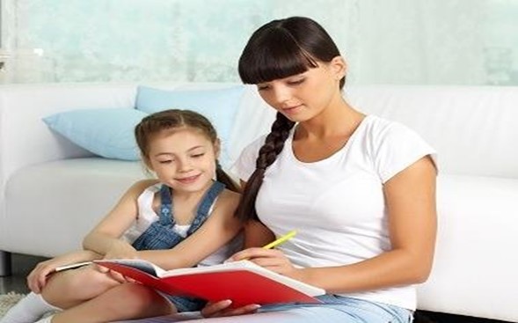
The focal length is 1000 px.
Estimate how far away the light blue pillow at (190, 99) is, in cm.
319.7
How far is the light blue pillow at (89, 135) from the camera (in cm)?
314.5
